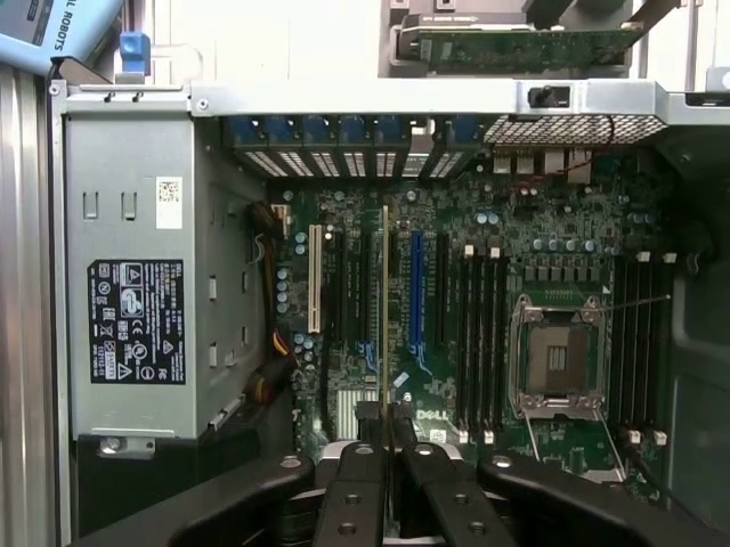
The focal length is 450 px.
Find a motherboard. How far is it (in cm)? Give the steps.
Position in the image: (493, 299)
Opposite edges: (276, 312), (667, 326)
Apparent size = √((667 − 276)² + (326 − 312)²) = 391 px
Physical size ≈ 31.8 cm
Distance from the camera = focal length × physical size ÷ apparent size = 450 × 31.8 ÷ 391 = 36.6 cm
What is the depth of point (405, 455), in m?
0.109
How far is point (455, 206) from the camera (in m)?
0.364
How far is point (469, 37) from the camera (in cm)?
30.5
